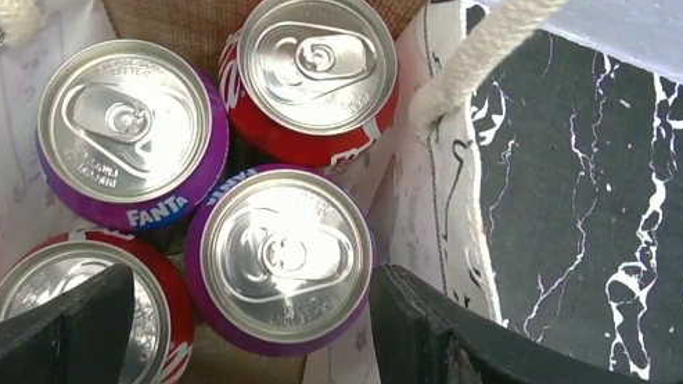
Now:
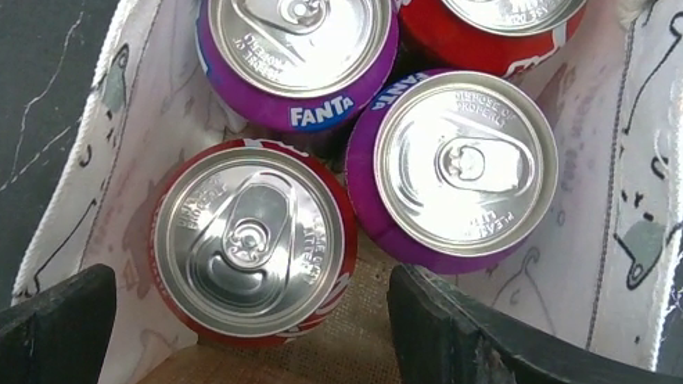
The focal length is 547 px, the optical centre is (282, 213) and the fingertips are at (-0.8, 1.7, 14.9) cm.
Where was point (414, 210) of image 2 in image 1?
[241, 299]
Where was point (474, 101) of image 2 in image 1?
[295, 196]
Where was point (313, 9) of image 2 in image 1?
[139, 118]
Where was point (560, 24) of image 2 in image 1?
[369, 119]
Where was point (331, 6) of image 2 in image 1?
[156, 114]
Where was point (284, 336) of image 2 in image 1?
out of view
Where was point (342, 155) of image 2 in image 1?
[181, 249]
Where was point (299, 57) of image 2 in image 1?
[130, 164]
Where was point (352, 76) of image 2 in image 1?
[182, 177]
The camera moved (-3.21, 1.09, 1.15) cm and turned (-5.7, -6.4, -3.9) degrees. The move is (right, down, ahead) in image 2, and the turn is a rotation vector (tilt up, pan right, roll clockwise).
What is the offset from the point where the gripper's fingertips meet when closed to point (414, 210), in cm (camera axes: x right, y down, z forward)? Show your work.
Same point in image 1: (241, 299)
Lens distortion: small
With the camera's turn undone = (241, 299) rotated by (5.7, 6.4, 3.9) degrees = (298, 243)
Shift in x = 298 − 414 = -116 px
Pixels from centre = 298 − 282 = 16 px
Depth = (focal length × move right − pixels from centre × move ahead) / shift = (547 × (-3.21) − 16 × 1.15) / (-116) = (-1755.87 − 18.4) / (-116) = -1774.27 / (-116) = 15.3 cm
Right of the camera = (x − centre x) × depth / focal length = (414 − 282) × 15.3 / 547 = 3.7 cm
Down from the camera = (y − centre y) × depth / focal length = (210 − 213) × 15.3 / 547 = -0.1 cm
Offset = (right, down, depth) − fingertips = (3.7, -0.1, 15.3) − (-0.8, 1.7, 14.9) = (4.5, -1.8, 0.4) cm
Is that point where the fingertips would close? no
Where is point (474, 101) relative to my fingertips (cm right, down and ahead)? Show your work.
Same point in image 1: (295, 196)
Lens distortion: small
With the camera's turn undone = (295, 196) rotated by (5.7, 6.4, 3.9) degrees = (360, 144)
Shift in x = 360 − 474 = -114 px
Pixels from centre = 360 − 282 = 78 px
Depth = (focal length × move right − pixels from centre × move ahead) / shift = (547 × (-3.21) − 78 × 1.15) / (-114) = (-1755.87 − 89.7) / (-114) = -1845.57 / (-114) = 16.2 cm
Right of the camera = (x − centre x) × depth / focal length = (474 − 282) × 16.2 / 547 = 5.7 cm
Down from the camera = (y − centre y) × depth / focal length = (101 − 213) × 16.2 / 547 = -3.3 cm
Offset = (right, down, depth) − fingertips = (5.7, -3.3, 16.2) − (-0.8, 1.7, 14.9) = (6.5, -5.0, 1.3) cm
Is that point where the fingertips would close? no
